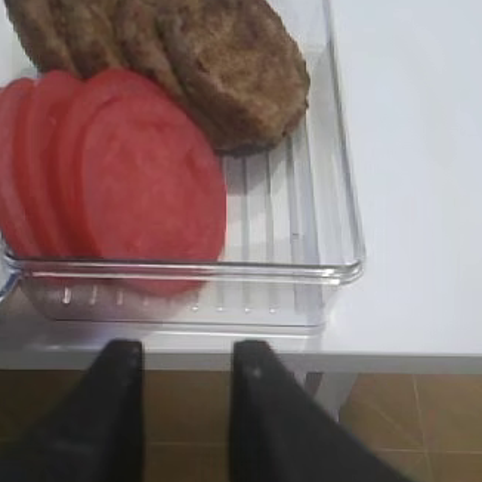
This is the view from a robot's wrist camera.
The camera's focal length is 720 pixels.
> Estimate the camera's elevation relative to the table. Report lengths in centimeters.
The camera is at 26.5 centimeters.
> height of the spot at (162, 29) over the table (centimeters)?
It's 5.9 centimeters up.
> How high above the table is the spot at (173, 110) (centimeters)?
It's 4.8 centimeters up.
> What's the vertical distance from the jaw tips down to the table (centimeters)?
The tips are 15.0 centimeters up.
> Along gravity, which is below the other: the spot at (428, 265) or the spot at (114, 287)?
The spot at (428, 265) is lower.
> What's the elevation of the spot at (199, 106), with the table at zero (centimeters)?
Its height is 4.1 centimeters.
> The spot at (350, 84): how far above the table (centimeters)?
Its height is 0.0 centimeters.
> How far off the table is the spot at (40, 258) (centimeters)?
Its height is 4.8 centimeters.
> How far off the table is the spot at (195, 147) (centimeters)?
It's 3.2 centimeters up.
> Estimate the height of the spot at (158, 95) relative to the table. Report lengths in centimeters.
It's 5.2 centimeters up.
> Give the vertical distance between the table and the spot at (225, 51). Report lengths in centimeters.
Its height is 4.8 centimeters.
